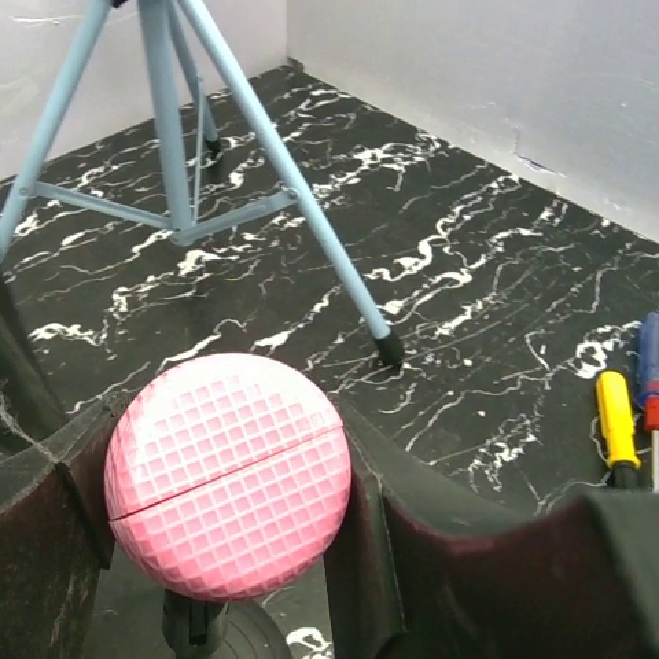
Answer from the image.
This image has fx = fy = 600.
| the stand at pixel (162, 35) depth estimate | 39.5 centimetres |
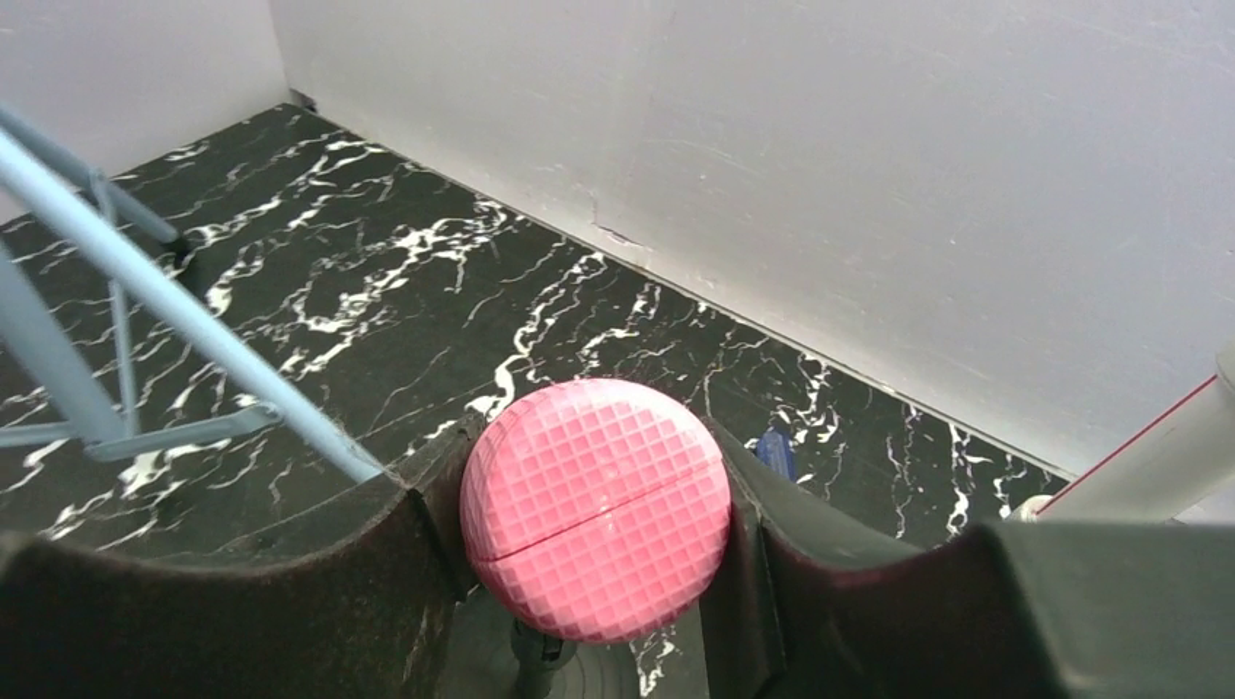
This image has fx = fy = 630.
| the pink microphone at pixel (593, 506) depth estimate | 10.3 centimetres |
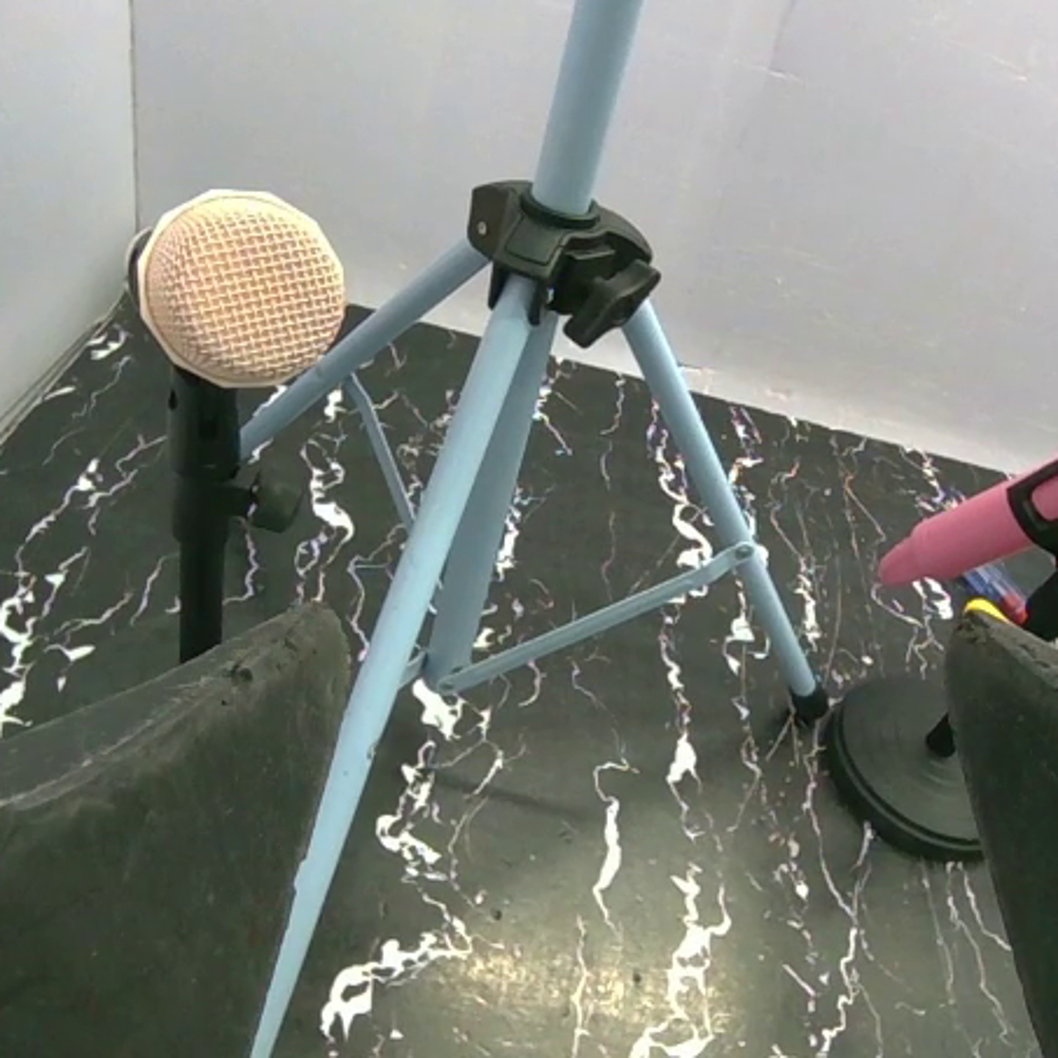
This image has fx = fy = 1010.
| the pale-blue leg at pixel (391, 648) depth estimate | 31.1 centimetres |
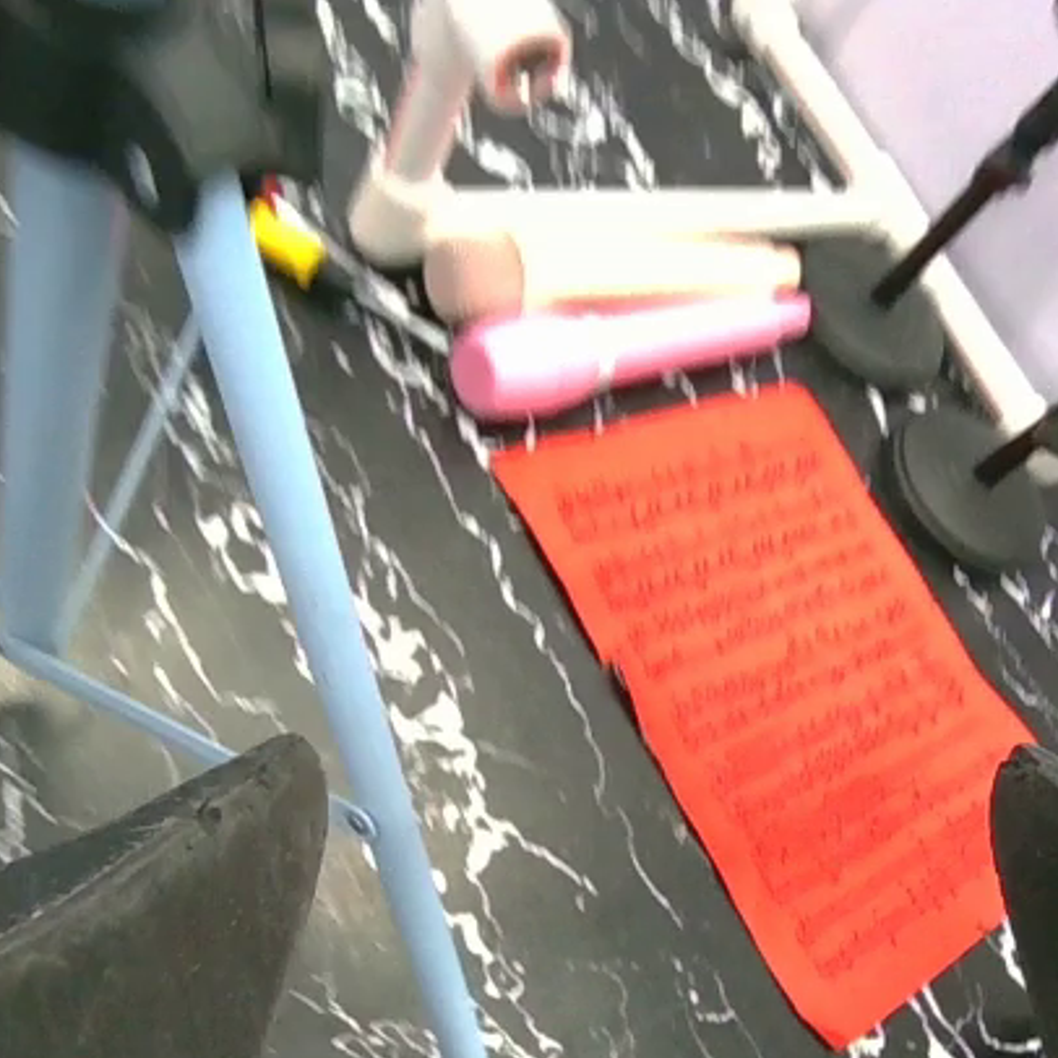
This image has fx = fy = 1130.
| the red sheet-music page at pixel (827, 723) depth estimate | 53.5 centimetres |
